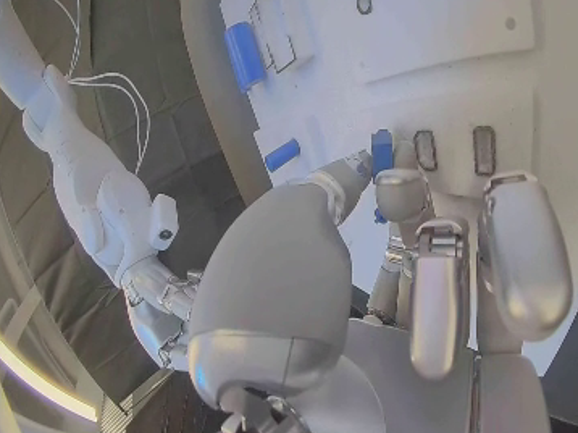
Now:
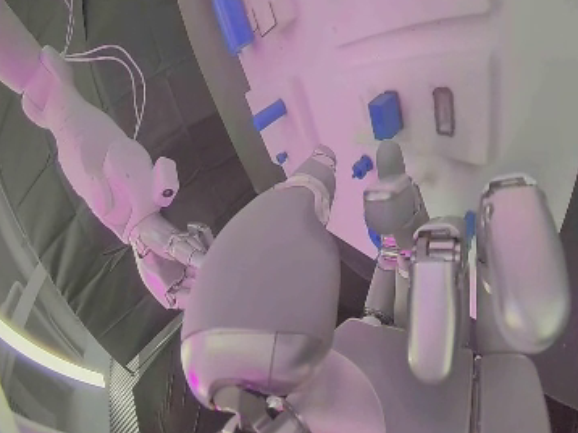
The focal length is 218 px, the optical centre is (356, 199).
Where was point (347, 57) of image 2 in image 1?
[374, 95]
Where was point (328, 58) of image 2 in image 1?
[351, 97]
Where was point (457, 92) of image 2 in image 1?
[499, 131]
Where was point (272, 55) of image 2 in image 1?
[285, 94]
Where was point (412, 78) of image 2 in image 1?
[449, 117]
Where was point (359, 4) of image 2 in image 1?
[391, 38]
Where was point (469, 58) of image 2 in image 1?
[512, 96]
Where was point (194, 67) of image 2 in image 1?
[199, 105]
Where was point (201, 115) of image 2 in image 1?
[204, 154]
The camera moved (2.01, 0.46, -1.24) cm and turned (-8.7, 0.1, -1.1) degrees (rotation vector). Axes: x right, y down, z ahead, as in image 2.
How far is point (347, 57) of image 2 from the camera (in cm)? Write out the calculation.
In image 1: (374, 95)
Lens distortion: too large to triangulate
Depth ≈ 14.9 cm
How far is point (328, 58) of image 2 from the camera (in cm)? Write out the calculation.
In image 1: (351, 97)
Lens distortion: too large to triangulate
Depth ≈ 16.3 cm
